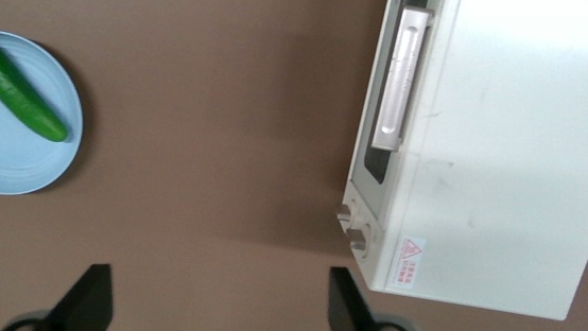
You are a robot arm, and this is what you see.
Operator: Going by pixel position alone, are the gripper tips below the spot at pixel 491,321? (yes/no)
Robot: no
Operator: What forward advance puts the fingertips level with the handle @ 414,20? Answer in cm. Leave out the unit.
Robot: 22.8
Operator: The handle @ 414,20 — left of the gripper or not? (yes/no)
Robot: no
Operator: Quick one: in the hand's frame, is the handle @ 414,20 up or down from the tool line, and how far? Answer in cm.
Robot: up: 12.3
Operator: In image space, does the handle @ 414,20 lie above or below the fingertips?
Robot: above
